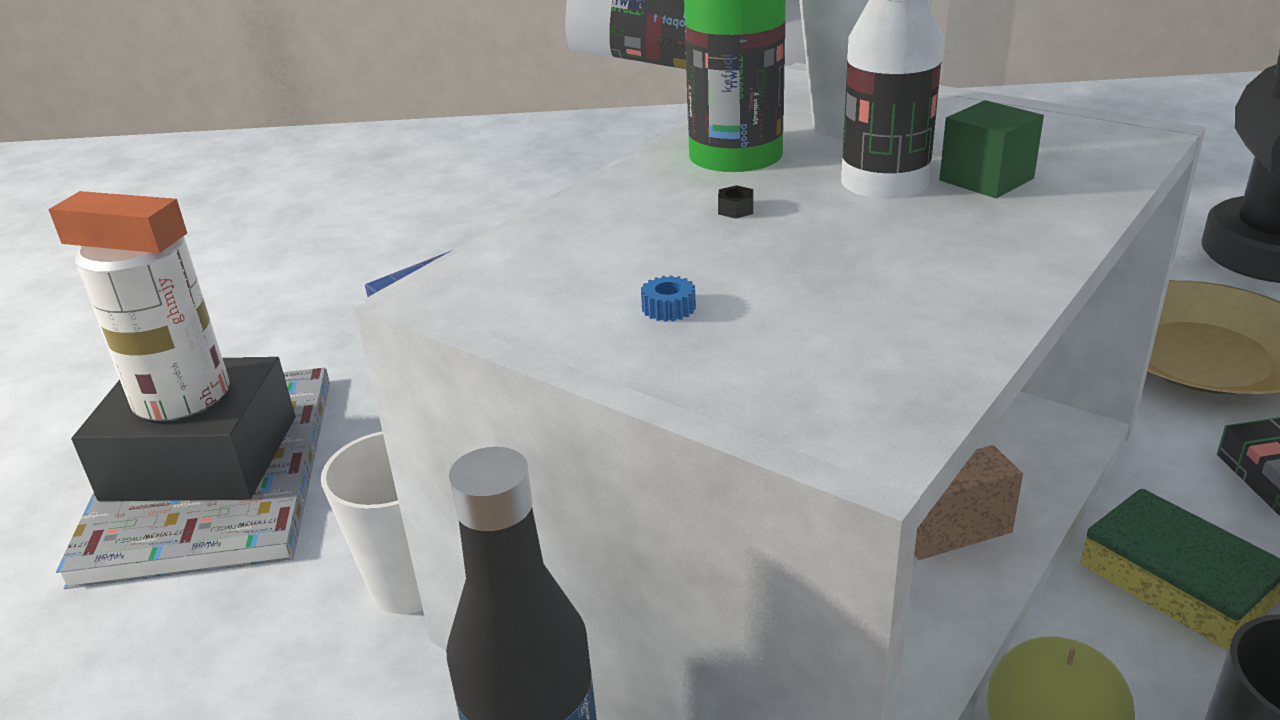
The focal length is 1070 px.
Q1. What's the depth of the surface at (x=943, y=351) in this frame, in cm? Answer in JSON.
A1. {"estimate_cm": 46.0}

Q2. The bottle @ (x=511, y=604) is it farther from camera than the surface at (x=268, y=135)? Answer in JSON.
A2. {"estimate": false}

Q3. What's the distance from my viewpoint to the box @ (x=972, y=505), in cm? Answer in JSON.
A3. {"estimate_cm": 64.7}

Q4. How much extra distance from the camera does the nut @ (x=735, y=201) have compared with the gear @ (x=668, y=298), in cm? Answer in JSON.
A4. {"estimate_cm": 8.7}

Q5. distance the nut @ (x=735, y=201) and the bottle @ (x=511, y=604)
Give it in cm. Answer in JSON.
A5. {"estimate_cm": 25.9}

